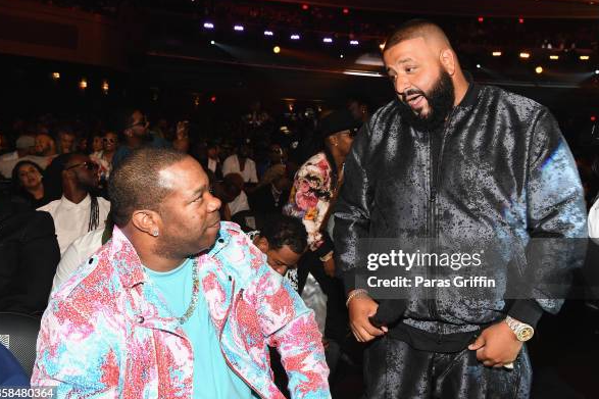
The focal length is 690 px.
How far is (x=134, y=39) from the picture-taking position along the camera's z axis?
19243 millimetres

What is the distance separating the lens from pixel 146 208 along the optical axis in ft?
6.11

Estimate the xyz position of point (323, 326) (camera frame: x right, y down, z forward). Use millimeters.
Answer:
(142, 732, 3989)

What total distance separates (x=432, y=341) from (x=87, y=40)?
16.4 metres

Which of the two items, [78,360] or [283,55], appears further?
[283,55]

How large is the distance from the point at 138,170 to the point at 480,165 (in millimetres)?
1020

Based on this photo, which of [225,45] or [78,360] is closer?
[78,360]

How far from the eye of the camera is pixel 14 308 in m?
3.24

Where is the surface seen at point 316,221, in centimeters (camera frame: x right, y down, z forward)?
(10, 13, 392)

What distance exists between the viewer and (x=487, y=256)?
2.11m

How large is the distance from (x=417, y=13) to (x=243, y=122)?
25.9 ft

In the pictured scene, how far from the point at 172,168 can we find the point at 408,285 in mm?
857

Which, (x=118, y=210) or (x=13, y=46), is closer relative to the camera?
(x=118, y=210)

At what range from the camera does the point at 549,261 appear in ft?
6.60

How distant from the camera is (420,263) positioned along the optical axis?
2.19 meters

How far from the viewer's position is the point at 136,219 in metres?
1.88

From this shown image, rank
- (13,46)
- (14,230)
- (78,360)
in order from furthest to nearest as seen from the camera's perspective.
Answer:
(13,46) > (14,230) > (78,360)

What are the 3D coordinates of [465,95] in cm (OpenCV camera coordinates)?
(53, -33, 220)

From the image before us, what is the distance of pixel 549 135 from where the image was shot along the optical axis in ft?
6.77

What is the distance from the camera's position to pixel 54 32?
53.6ft

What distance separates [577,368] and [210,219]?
158 inches

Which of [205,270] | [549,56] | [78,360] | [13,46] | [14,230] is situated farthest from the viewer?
[549,56]

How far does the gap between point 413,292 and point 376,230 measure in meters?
0.25
